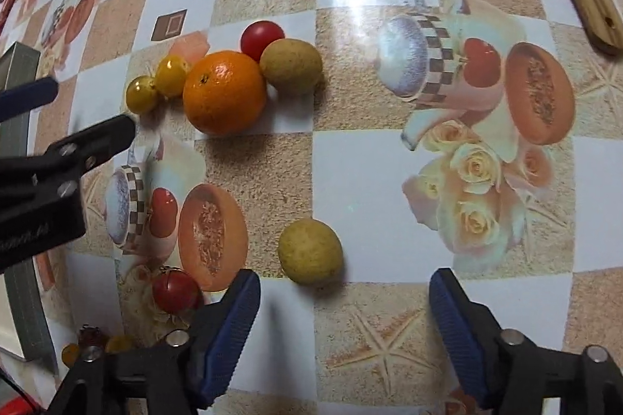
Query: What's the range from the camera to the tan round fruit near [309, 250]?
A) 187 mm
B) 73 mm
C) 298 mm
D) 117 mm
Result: D
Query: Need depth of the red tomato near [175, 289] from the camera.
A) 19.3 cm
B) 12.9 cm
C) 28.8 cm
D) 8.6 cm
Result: B
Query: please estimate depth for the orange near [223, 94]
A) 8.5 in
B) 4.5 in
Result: B
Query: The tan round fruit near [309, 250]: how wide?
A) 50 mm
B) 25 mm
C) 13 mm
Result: B
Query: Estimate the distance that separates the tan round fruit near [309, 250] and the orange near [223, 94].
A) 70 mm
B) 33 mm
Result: A
